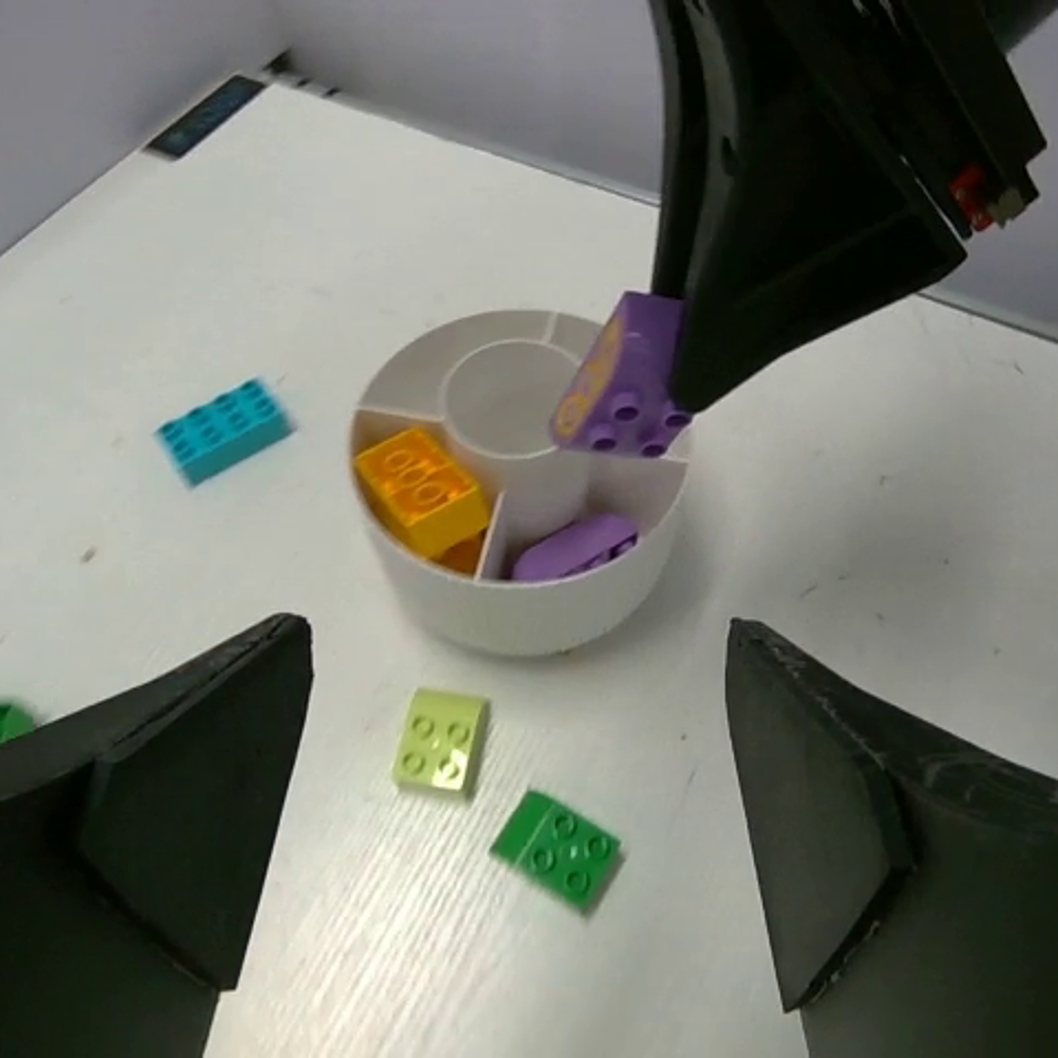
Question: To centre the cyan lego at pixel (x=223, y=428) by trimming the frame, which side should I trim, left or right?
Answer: right

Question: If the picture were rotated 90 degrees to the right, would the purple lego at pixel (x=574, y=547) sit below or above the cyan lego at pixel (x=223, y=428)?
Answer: below

